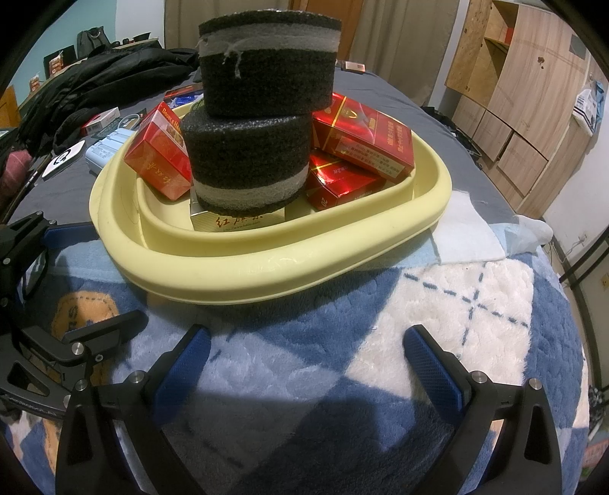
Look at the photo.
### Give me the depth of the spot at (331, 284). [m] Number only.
0.121

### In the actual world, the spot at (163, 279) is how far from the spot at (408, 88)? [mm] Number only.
2269

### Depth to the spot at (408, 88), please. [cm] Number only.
150.3

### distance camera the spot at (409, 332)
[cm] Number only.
9.9

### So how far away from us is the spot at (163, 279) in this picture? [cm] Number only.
7.2

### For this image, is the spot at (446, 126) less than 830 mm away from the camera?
no

